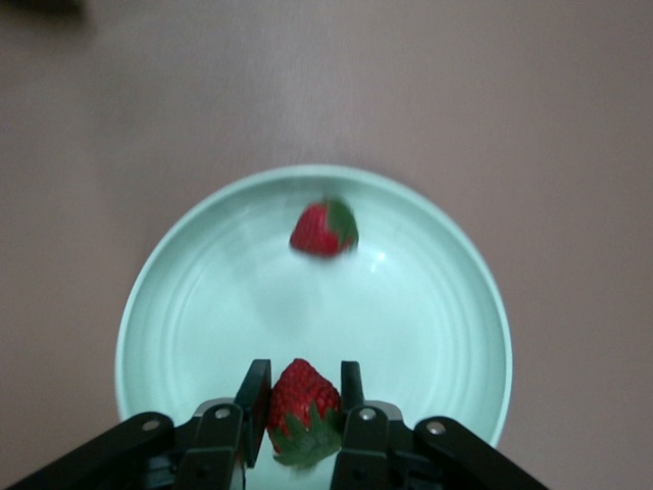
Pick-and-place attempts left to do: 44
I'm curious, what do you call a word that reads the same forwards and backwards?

A palindrome

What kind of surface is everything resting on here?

A plain brownish-grey surface

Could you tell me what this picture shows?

A black gripper holds one strawberry over a pale green plate, with another strawberry lying farther up on the plate.

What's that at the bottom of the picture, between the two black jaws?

It's a red strawberry with its green leaves pointing downward.

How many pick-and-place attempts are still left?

44 attempts

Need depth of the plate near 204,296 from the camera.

0.216 m

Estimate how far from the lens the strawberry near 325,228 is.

0.198 m

